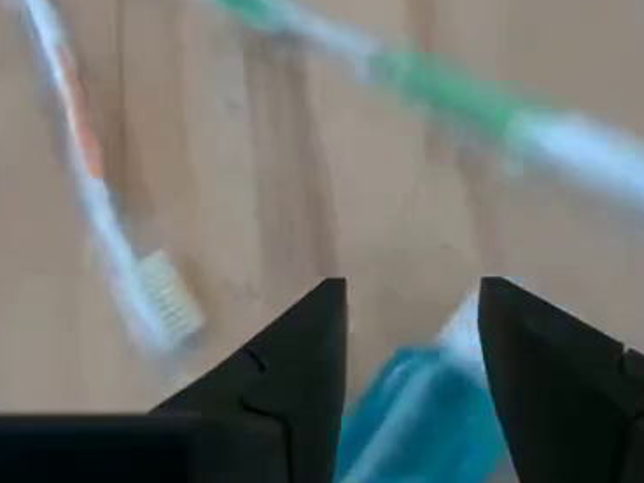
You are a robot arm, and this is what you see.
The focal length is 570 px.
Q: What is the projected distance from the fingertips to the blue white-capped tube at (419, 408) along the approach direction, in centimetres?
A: Roughly 2.2 centimetres.
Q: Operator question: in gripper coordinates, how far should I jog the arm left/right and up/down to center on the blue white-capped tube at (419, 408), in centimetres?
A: 0.5 centimetres right / 4.5 centimetres down.
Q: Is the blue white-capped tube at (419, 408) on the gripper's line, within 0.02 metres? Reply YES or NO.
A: NO.
